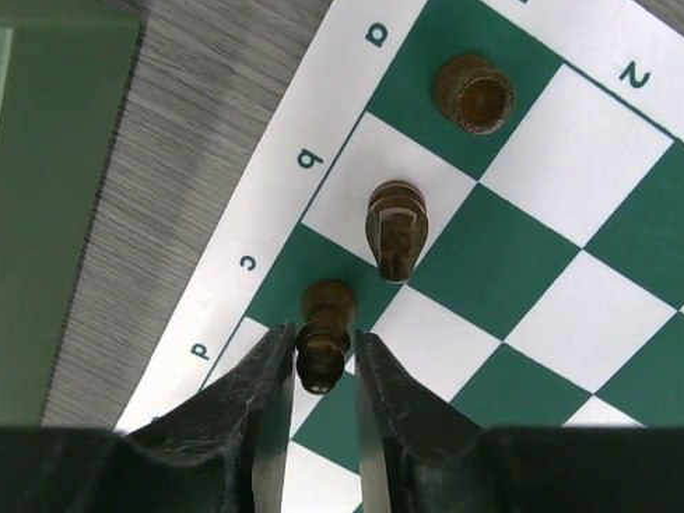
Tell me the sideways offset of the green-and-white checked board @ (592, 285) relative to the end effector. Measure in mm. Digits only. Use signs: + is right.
+80
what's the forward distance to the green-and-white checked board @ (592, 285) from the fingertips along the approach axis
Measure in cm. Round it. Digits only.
2
